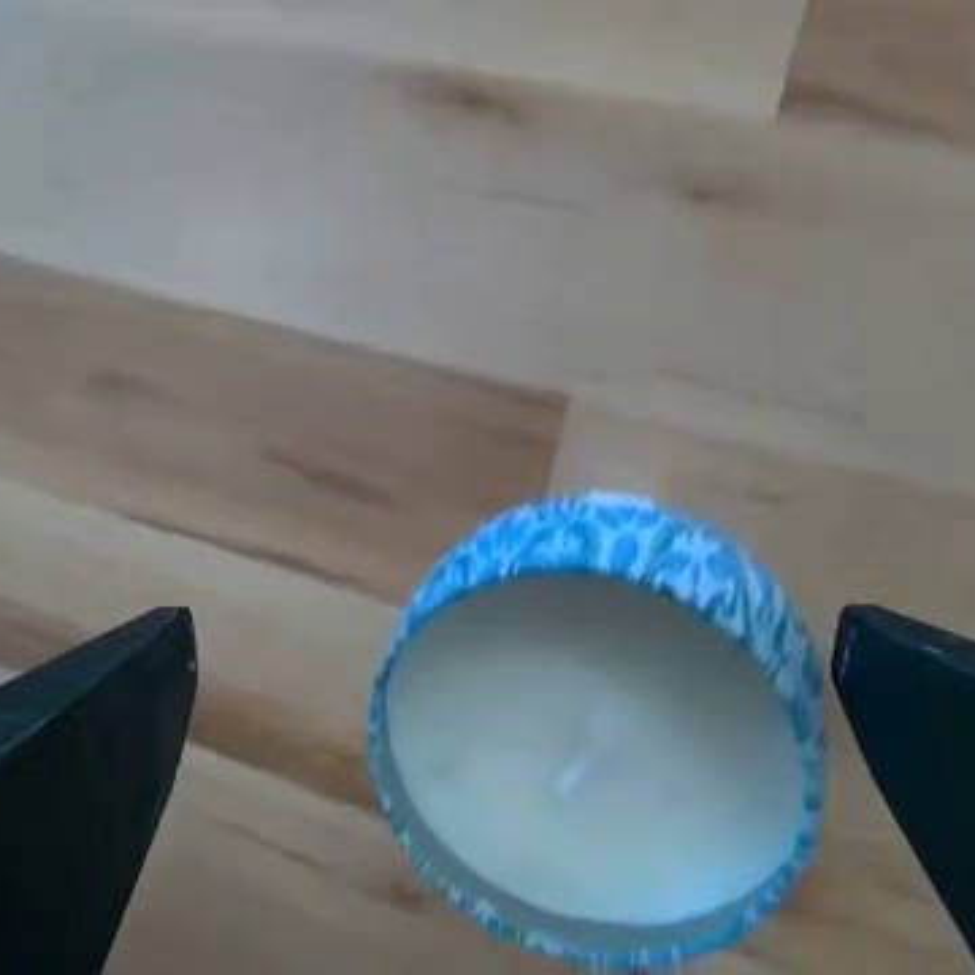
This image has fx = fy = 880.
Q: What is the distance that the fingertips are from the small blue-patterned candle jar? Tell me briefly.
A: Looks like 14 millimetres.
